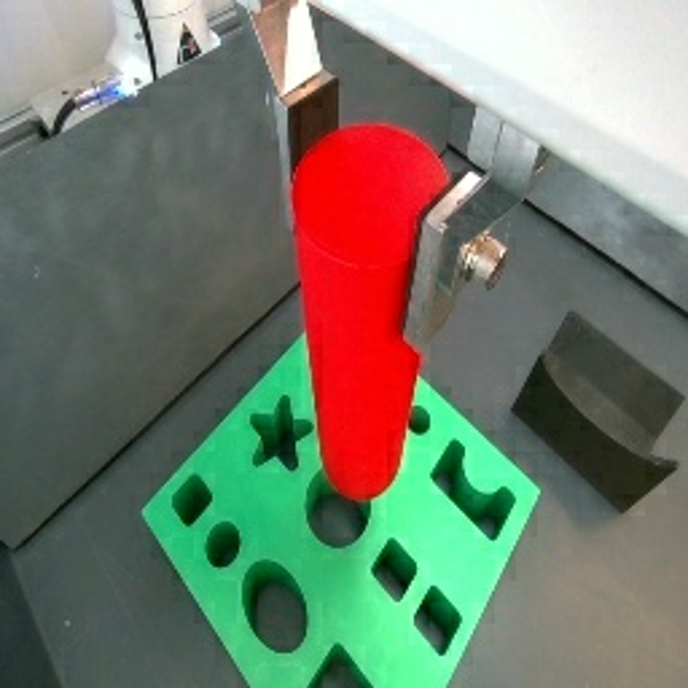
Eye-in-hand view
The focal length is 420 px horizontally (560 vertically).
Is there a bright red cylinder in view? (Y/N)

Y

More than 30 in between the camera and the green block at pixel x=189, y=498? (Y/N)

N

Looking at this photo, what's the depth of the surface at x=632, y=657? Use inches. Reply in plain English.

13.2 in, roughly.

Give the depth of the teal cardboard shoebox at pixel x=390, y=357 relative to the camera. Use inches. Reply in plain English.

No teal cardboard shoebox in view, so I can't say.

